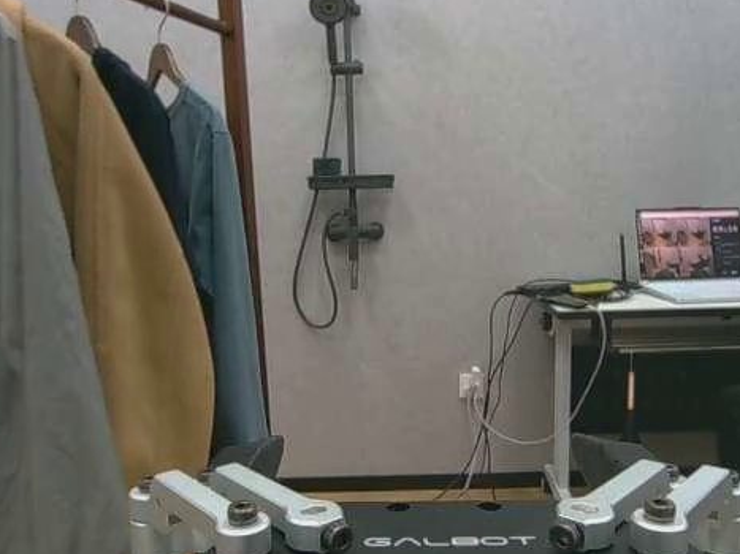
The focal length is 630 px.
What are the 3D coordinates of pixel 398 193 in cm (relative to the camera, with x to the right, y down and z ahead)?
(9.9, -28.0, 213.2)

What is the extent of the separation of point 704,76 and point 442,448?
154.8 cm

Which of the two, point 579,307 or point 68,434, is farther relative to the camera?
point 579,307

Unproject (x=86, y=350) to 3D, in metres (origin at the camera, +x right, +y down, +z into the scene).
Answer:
(-0.288, 0.075, 0.643)

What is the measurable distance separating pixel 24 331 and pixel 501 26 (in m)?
1.839

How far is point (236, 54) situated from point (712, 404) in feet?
5.670

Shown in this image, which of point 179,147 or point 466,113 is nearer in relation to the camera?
point 179,147

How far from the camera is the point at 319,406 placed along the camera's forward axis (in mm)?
2227

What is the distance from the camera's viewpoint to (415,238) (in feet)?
7.035

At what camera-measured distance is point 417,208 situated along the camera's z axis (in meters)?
2.134

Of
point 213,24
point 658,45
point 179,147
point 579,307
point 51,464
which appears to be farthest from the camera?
point 658,45

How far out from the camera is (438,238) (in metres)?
2.140

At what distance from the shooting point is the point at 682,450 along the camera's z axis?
2074mm

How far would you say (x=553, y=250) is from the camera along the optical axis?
83.65 inches

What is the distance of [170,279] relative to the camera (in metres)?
0.747

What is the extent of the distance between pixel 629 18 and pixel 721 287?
3.039ft

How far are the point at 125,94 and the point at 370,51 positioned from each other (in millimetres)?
1372

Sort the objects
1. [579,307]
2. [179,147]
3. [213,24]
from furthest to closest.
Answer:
[579,307], [213,24], [179,147]

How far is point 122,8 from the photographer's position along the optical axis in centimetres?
209.5

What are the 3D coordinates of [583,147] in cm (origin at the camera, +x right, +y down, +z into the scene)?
(71.9, -43.2, 208.3)

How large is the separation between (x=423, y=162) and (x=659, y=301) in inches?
34.53

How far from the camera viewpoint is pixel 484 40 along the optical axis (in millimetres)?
2063

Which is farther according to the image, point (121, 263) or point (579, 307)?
point (579, 307)
